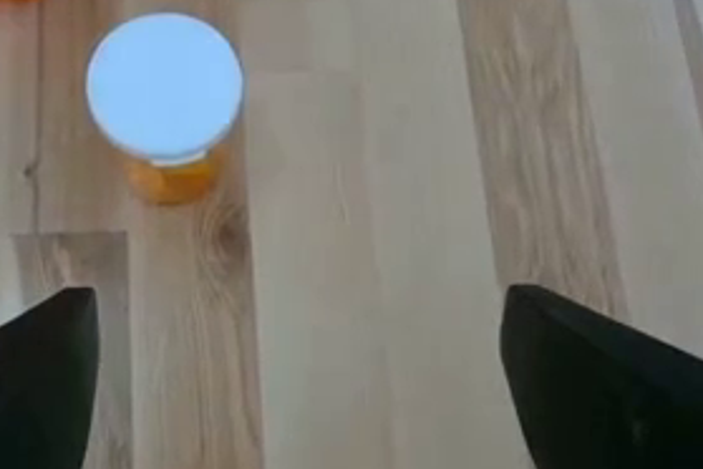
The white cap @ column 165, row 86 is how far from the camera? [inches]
~9.4in.
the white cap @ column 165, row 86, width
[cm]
~4.6cm.
